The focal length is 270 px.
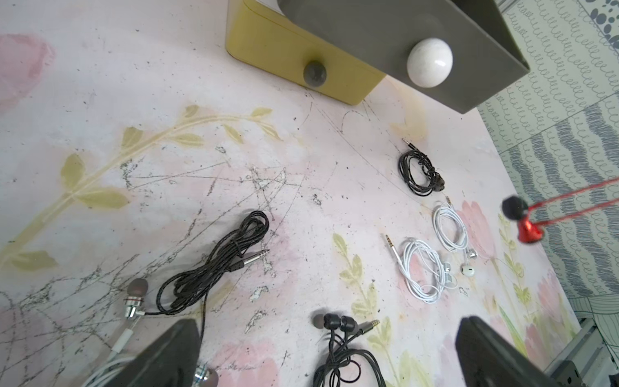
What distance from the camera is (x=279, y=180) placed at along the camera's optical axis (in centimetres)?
29.4

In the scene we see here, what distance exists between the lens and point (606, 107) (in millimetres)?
532

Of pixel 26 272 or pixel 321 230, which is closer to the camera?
pixel 26 272

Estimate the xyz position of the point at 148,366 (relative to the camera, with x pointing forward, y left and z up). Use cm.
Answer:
(7.7, 4.2, -4.2)

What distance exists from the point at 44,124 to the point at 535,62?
912 millimetres

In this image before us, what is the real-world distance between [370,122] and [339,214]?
17.1 centimetres

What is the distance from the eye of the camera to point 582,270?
57.9 centimetres

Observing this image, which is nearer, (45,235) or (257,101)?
(45,235)

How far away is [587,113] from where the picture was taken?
1.832 feet

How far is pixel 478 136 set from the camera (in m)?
0.62

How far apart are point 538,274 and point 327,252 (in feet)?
1.62

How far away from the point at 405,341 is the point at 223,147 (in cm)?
27.1

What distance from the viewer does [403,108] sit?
19.16 inches

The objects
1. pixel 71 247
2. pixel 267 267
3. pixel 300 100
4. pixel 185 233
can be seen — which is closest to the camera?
pixel 71 247

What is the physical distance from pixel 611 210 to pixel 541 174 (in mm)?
143

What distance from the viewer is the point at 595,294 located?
563 millimetres

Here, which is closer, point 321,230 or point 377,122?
point 321,230

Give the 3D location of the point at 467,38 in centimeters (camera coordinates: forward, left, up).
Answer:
(17.4, -10.7, 9.8)

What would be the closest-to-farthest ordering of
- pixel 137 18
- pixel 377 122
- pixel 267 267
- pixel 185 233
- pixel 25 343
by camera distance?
pixel 25 343 → pixel 185 233 → pixel 267 267 → pixel 137 18 → pixel 377 122

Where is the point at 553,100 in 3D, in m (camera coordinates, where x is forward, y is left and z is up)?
(0.611, -0.587, 0.209)

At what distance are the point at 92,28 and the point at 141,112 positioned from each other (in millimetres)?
86

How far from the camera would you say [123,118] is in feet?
0.78

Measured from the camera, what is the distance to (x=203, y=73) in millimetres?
294
